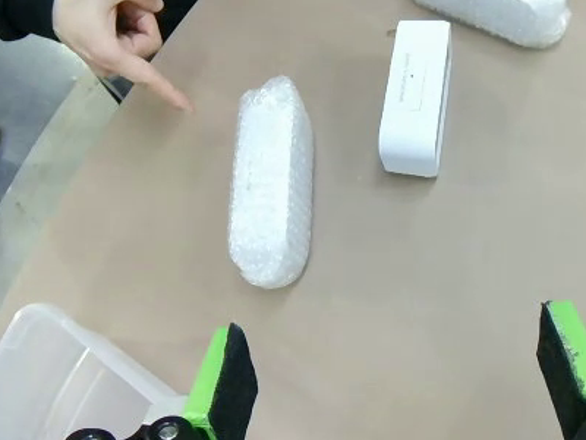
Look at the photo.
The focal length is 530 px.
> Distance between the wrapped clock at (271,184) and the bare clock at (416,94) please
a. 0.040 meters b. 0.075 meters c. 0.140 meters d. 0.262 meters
c.
